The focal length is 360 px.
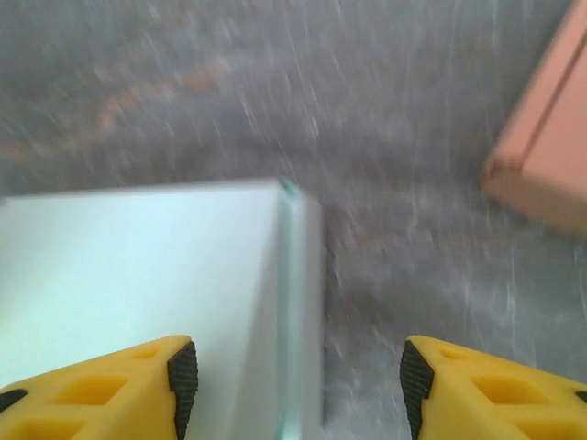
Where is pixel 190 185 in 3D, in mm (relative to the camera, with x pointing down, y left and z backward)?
(-17, 56, -189)

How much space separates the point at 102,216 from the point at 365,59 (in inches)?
5.35

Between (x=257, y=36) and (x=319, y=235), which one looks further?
(x=257, y=36)

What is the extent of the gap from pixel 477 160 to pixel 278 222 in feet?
0.294

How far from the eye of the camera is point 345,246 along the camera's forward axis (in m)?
0.162

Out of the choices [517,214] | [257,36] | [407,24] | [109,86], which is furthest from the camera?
[109,86]

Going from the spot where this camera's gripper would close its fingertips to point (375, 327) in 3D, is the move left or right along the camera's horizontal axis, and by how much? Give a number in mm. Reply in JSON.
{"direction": "right", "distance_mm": 34}

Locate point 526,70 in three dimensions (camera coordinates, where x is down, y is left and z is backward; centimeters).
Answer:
(-6.1, -9.5, -14.7)

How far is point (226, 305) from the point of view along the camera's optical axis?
4.31 inches

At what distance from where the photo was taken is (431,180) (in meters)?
0.154

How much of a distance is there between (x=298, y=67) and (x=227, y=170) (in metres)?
0.062

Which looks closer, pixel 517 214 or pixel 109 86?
pixel 517 214

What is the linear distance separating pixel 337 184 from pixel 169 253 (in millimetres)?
80

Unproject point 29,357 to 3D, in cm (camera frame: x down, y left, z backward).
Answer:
(4.8, 9.1, -12.1)

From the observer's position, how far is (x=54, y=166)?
0.218 m

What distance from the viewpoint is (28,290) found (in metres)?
0.136

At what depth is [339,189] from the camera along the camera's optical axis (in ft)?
0.542

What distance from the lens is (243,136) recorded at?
0.599ft

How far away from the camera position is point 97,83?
215mm

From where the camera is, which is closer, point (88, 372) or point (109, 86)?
point (88, 372)

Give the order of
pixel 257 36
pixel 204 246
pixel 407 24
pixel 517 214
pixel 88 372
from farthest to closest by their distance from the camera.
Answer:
pixel 257 36 > pixel 407 24 > pixel 517 214 > pixel 204 246 > pixel 88 372

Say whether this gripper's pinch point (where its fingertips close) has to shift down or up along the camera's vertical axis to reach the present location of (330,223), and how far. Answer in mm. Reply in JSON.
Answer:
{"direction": "up", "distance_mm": 32}

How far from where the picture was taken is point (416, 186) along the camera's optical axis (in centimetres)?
15.6

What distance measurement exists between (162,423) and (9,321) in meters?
0.098

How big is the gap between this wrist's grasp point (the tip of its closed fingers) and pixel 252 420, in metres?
0.029

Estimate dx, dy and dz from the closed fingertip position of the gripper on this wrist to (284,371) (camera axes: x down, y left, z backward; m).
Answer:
(0.018, 0.005, -0.029)

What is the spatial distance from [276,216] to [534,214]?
0.100 metres
